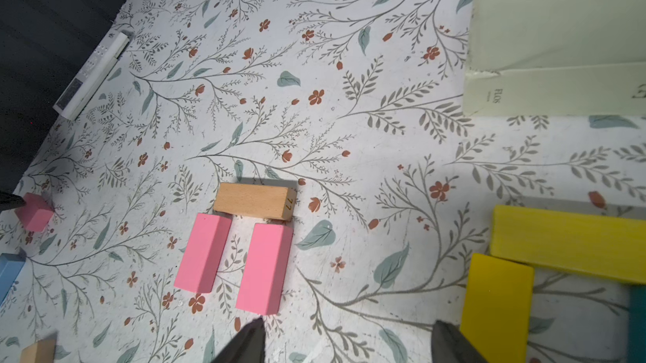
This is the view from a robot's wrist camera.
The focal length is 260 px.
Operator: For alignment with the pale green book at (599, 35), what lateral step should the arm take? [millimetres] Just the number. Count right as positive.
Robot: 131
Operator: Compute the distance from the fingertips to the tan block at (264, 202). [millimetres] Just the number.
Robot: 147
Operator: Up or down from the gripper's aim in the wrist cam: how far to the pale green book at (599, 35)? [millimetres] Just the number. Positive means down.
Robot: -93
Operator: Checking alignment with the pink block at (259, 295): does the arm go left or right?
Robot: left
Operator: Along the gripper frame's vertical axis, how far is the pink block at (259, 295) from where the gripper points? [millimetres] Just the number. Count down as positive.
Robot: 63
